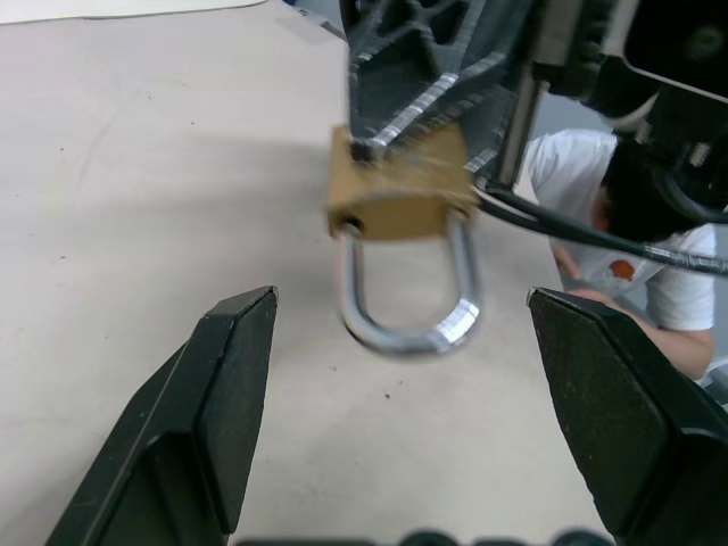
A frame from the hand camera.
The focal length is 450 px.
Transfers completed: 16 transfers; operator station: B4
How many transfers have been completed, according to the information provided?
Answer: 16 transfers
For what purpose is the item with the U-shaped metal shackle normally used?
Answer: Securing things against unauthorised opening
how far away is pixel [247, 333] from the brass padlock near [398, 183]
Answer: ~0.039 m.
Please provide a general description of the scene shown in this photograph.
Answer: A brass padlock with a silver shackle is held by a black robotic gripper above a pale, lightly marked surface. Two dark gripper fingers extend into view from the lower corners. In the background at the right, a person in a white shirt is partly visible behind black cables.
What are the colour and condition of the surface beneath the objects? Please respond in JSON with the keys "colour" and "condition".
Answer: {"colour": "off-white", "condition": "marked with small dark specks"}
